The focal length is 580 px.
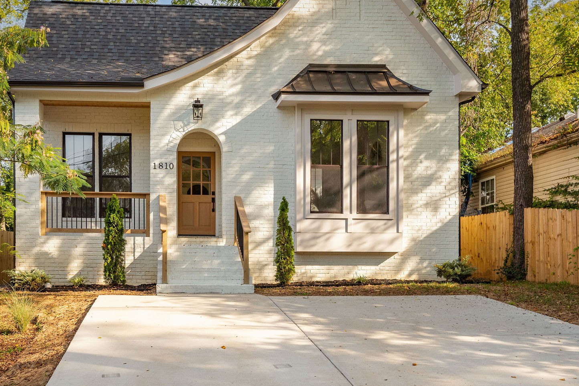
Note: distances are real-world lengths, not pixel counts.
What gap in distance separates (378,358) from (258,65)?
26.5 feet

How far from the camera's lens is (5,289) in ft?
36.2

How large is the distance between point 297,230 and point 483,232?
6089 mm

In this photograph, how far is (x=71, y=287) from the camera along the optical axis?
1160 cm

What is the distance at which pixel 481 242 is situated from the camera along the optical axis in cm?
1596

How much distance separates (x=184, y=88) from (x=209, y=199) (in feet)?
9.23

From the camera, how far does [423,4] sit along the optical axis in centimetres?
1799

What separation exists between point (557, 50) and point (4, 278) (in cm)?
1591

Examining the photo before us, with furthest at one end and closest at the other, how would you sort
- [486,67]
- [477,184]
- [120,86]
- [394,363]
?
[477,184]
[486,67]
[120,86]
[394,363]

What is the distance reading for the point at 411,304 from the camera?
9.30 m

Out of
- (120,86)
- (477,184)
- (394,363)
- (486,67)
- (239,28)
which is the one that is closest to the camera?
(394,363)

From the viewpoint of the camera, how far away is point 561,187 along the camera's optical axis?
17728mm

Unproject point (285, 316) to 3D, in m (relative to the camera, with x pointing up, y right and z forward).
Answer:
(-1.71, -0.06, 8.08)

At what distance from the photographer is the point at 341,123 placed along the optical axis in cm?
1246

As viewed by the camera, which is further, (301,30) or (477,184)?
(477,184)

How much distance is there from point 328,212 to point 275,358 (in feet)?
21.7

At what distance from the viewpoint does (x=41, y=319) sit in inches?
305

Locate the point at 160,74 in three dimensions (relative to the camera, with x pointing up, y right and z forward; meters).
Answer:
(2.45, -2.66, 11.81)

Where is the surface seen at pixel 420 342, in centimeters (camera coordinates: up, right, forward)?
(-170, 147, 679)

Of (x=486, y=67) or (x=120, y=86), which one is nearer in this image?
(x=120, y=86)

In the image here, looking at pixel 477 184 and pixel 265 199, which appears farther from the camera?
pixel 477 184

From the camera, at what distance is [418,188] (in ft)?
42.6

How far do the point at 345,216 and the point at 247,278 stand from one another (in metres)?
2.70
